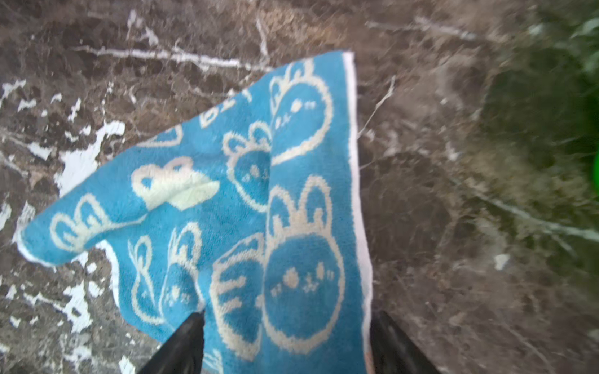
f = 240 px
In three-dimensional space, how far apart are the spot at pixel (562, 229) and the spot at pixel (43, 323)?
Approx. 414 millimeters
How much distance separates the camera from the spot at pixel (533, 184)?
Approx. 180 millimeters
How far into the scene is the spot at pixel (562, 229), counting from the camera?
Approx. 176 millimeters
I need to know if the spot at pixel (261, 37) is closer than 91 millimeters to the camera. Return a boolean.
False
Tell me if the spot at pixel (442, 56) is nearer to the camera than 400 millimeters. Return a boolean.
True
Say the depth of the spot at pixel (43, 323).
Approx. 199 millimeters
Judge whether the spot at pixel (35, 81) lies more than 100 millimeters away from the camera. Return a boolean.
True
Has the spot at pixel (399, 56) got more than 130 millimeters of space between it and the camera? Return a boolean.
True
